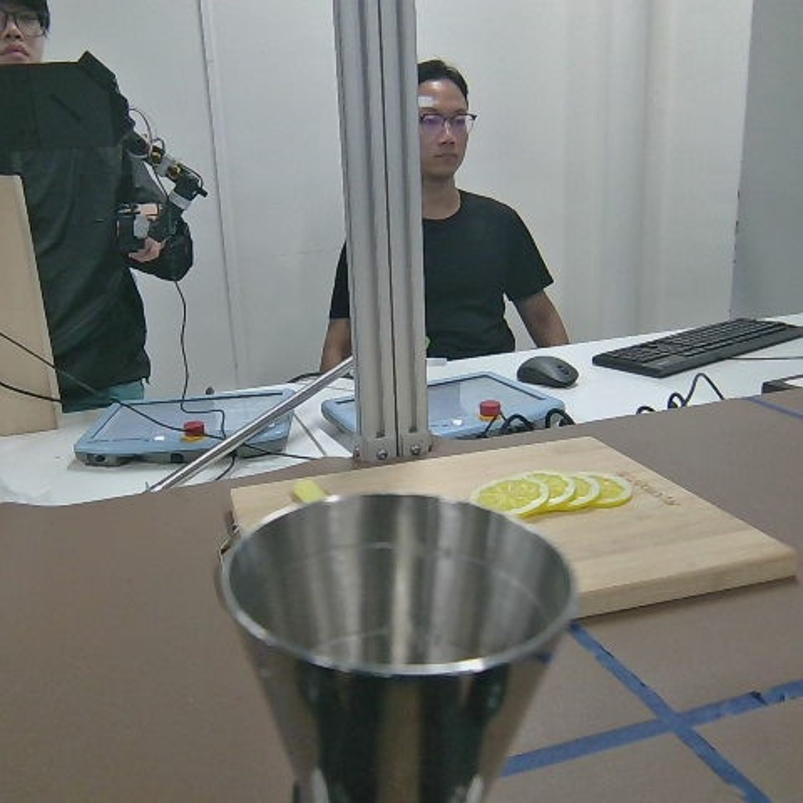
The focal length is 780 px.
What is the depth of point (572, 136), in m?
2.765
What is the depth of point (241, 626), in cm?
12.1
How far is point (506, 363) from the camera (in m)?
1.437
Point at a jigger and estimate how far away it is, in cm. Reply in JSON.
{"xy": [400, 618], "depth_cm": 15.8}
